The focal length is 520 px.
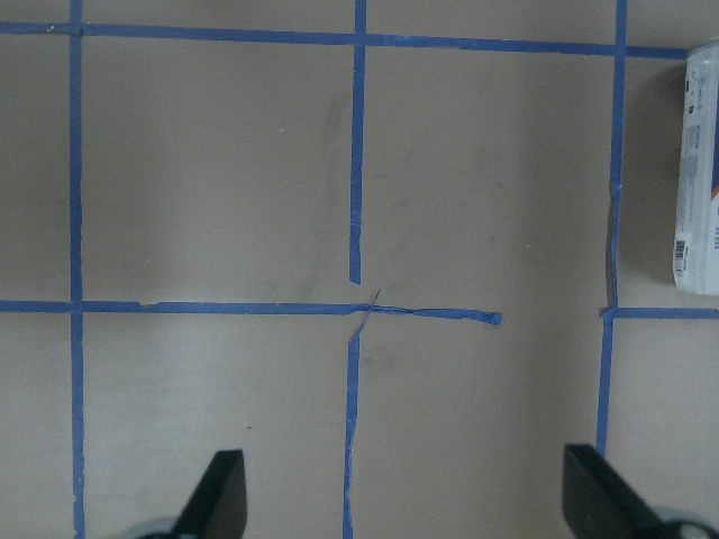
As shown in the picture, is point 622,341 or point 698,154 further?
point 622,341

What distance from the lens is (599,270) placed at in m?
0.484

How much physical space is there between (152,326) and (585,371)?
400mm

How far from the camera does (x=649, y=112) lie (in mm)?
476

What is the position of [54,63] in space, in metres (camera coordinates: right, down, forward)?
(-0.261, -0.177, 0.441)

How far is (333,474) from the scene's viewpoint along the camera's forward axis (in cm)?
48.3

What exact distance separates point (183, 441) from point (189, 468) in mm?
26

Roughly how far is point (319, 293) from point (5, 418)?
0.301 m

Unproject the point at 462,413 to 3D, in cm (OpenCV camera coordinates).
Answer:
(9.4, 13.3, 48.6)

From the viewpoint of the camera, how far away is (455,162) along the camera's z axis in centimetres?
46.8

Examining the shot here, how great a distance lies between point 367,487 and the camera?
1.595 feet

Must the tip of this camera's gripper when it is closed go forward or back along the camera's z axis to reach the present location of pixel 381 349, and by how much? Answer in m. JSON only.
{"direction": "forward", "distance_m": 0.317}

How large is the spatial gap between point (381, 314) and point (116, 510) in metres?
0.300

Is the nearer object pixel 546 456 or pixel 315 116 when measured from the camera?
pixel 315 116

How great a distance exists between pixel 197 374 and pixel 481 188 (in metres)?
0.306

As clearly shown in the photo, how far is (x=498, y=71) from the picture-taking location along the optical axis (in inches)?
18.28

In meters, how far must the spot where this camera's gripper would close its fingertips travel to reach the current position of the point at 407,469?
0.352

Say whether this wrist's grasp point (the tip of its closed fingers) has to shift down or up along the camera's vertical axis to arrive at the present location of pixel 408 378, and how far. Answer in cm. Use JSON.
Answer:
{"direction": "down", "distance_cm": 4.2}

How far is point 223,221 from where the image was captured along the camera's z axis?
0.460m

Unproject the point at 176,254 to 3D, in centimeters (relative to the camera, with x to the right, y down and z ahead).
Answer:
(-16.2, -1.5, 46.0)

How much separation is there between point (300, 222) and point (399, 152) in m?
0.108

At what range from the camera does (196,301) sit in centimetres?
46.4

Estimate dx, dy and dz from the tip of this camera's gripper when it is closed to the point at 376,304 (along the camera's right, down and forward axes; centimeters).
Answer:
(0.2, -2.7, 31.3)

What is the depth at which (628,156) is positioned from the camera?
0.478 metres
